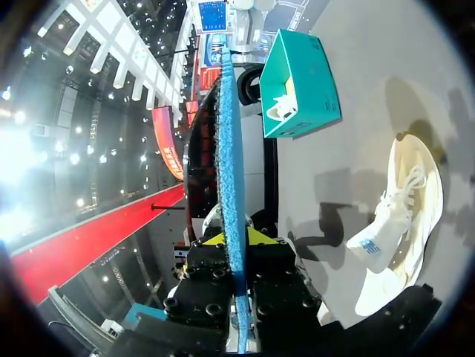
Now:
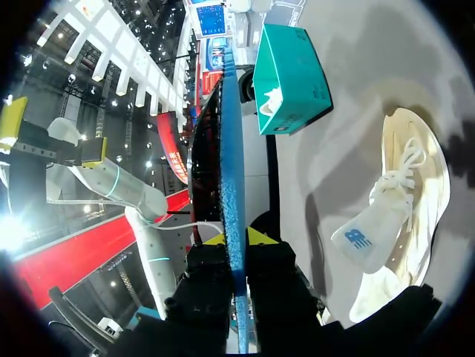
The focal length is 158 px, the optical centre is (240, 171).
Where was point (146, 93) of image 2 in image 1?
[143, 87]
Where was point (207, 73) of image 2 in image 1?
[205, 68]
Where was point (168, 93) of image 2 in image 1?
[165, 87]
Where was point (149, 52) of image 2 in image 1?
[148, 45]
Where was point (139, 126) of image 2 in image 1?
[134, 120]
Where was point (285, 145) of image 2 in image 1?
[287, 148]
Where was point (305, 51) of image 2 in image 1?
[318, 61]
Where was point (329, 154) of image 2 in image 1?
[335, 162]
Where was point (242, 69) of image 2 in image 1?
[242, 67]
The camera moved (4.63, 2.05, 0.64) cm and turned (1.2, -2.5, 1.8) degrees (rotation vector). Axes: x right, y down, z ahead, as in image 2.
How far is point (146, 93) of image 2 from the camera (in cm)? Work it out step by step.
Match in image 1: (143, 87)
Lens distortion: too large to triangulate
Estimated depth ≈ 553.0 cm
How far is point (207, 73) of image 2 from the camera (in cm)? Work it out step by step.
Match in image 1: (205, 68)
Lens distortion: too large to triangulate
Estimated depth ≈ 596.5 cm
